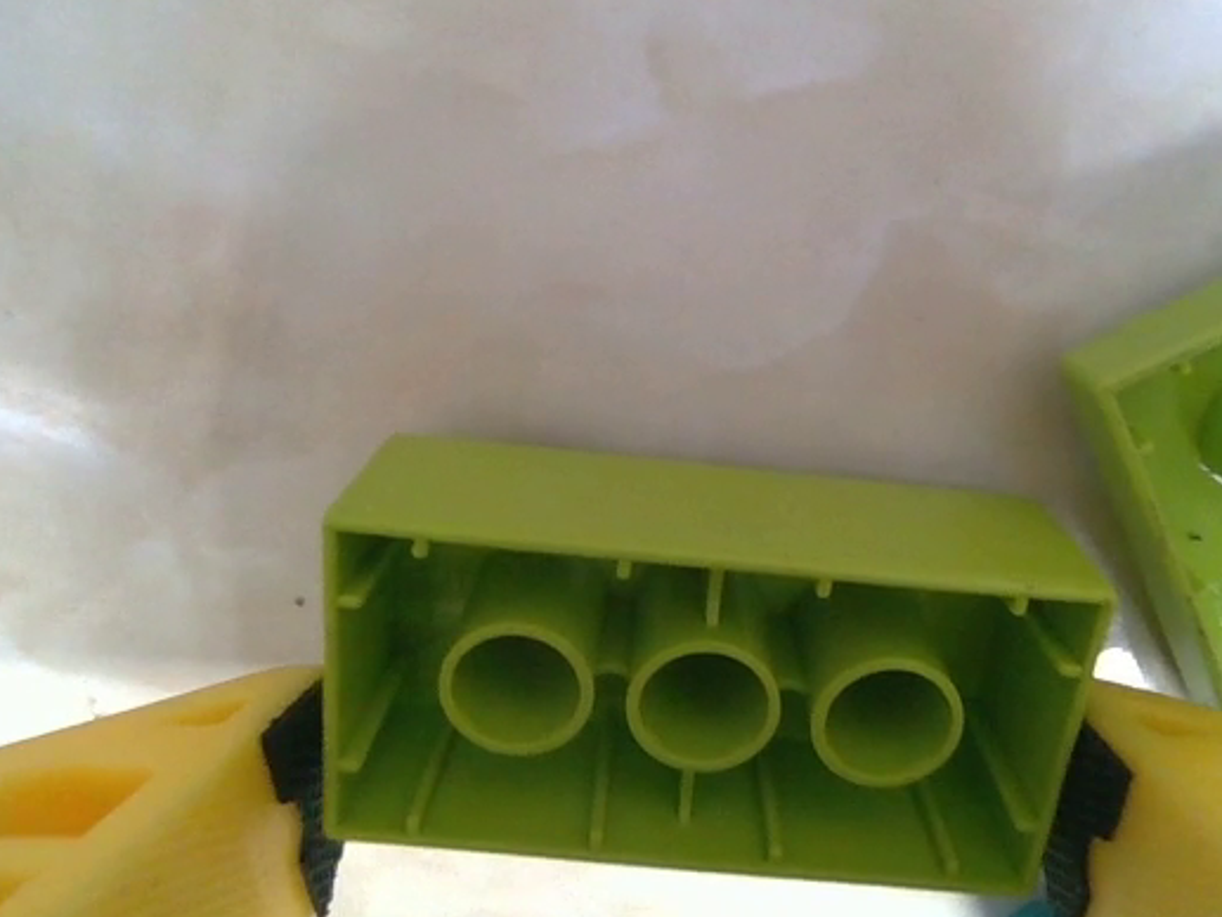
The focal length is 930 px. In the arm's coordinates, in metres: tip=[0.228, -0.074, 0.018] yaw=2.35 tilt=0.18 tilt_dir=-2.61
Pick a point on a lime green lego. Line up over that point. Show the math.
Lime green lego: at (599, 655)
Spot straight below the gripper: (689, 718)
Error right in the image ≈ -0.008 m
Error up in the image ≈ 0.012 m
Image right, in the arm's axes = (cos(yaw), sin(yaw)) = (cos(2.35), sin(2.35)) = (-0.703, 0.711)
Image up, in the arm's axes = (-sin(yaw), cos(yaw)) = (-0.711, -0.703)
Move = error right · image right + error up · image up = -0.008 · (-0.703, 0.711) + 0.012 · (-0.711, -0.703) = (-0.003, -0.014) m
Target = tip + move = (0.228, -0.074) + (-0.003, -0.014) = (0.225, -0.088) m
Length of the move = √((-0.003)² + (-0.014)²) = 0.014 m
Lined up before moving (within 0.02 m)? 0.014 < 0.02, so yes
